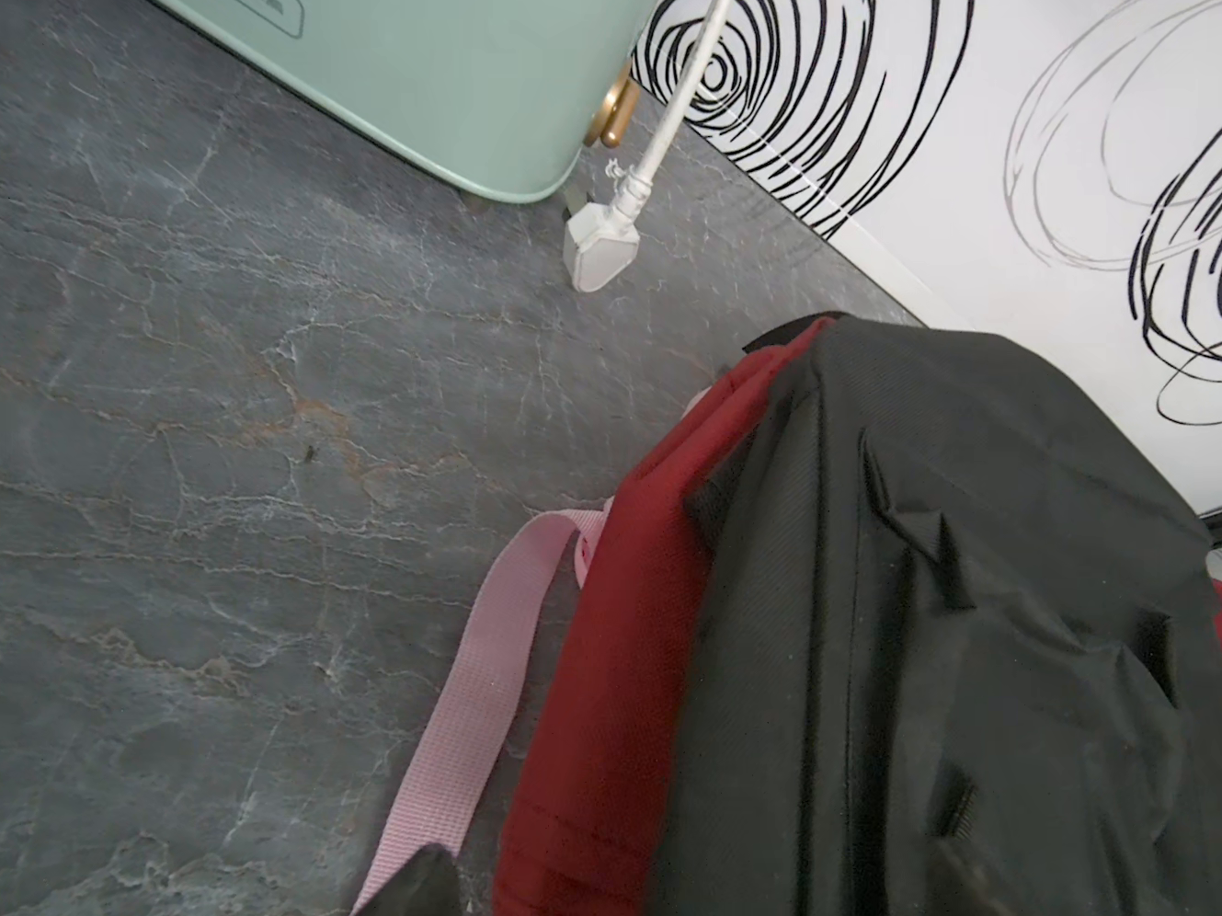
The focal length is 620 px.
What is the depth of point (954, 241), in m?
0.492
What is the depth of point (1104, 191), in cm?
45.2
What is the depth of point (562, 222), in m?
0.304
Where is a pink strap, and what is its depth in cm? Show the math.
Pixel: (446, 778)
Edge pixels: (441, 691), (510, 723)
Apparent size = sqrt((510 - 441)^2 + (723 - 691)^2) = 76 px
Physical size: about 2.5 cm
Depth = focal length * physical size / apparent size = 620 * 2.5 / 76 = 20.4 cm
